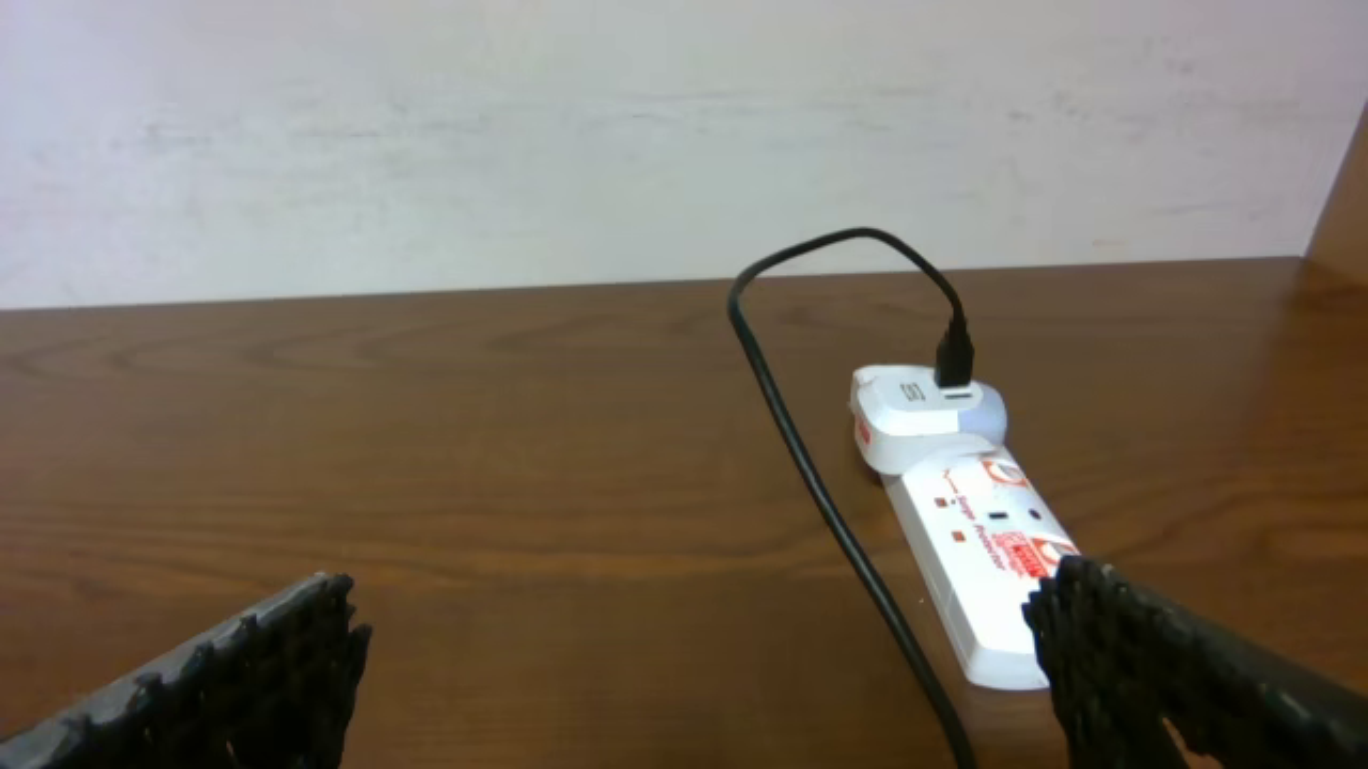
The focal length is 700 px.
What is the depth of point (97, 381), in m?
0.512
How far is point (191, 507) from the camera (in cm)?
37.8
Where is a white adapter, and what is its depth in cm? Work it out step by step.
Pixel: (986, 535)
Endpoints: (911, 547), (1032, 490)
Apparent size = sqrt((1032 - 911)**2 + (547 - 490)**2) = 134 px
Real size ~ 6.2 cm
Distance from the camera = focal length * real size / apparent size = 700 * 6.2 / 134 = 32.4 cm
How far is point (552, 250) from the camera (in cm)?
60.7
